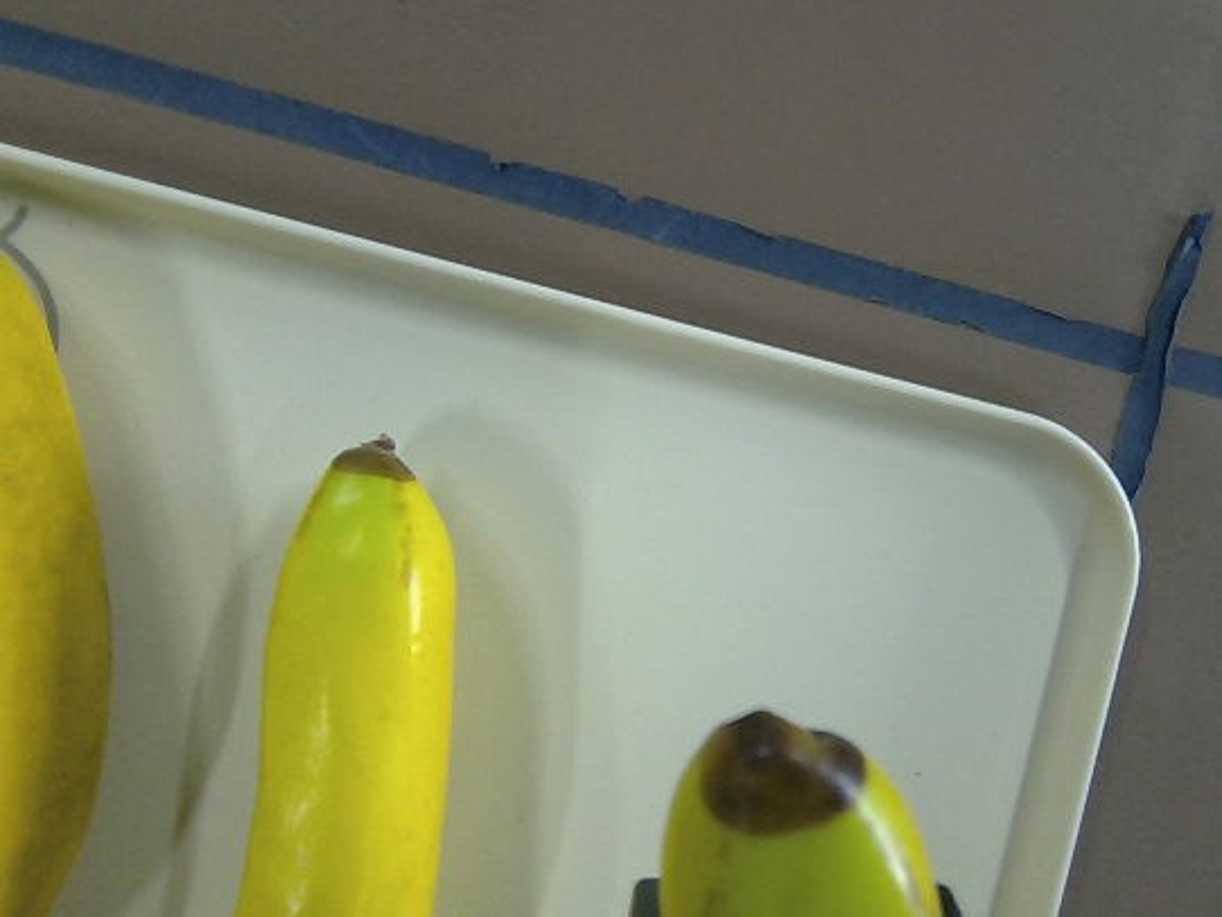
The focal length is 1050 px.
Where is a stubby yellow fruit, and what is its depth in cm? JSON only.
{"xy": [348, 816], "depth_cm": 20.4}
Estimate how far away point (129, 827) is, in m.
0.236
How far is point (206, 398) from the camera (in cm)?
23.7
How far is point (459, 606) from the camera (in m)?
0.243
